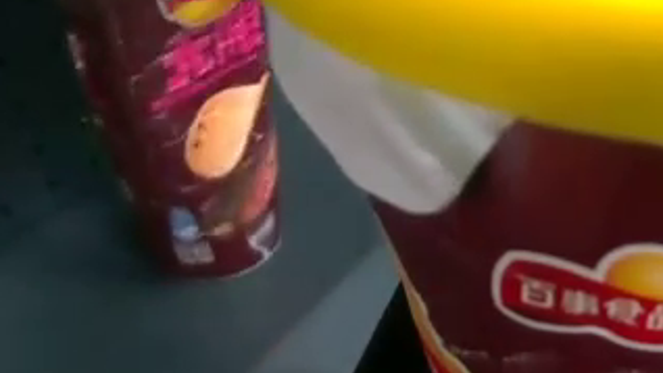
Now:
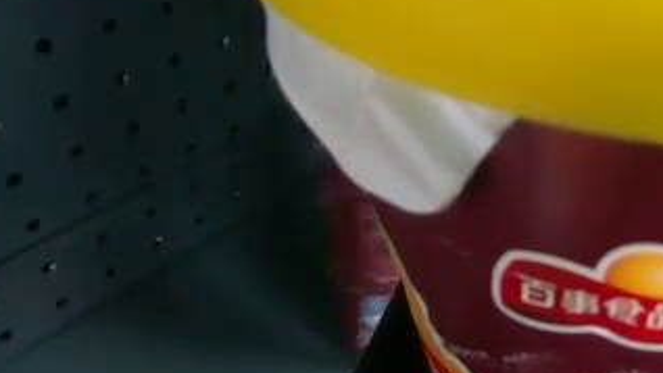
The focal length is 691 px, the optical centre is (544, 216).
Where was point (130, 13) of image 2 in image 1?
out of view
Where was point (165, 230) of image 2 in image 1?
[12, 193]
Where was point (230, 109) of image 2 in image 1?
[61, 63]
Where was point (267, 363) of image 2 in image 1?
[129, 313]
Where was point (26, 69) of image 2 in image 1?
out of view
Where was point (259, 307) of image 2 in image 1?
[122, 262]
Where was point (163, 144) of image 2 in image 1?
out of view
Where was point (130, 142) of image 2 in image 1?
out of view
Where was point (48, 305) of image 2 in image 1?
out of view
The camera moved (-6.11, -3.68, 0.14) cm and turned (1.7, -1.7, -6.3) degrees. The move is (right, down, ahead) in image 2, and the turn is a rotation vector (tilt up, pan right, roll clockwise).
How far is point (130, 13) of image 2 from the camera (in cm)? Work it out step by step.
Match in image 1: out of view, so can't triangulate
Depth ≈ 27.3 cm
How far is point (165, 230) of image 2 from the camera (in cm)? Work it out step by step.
Match in image 1: (12, 193)
Lens distortion: too large to triangulate
Depth ≈ 34.6 cm
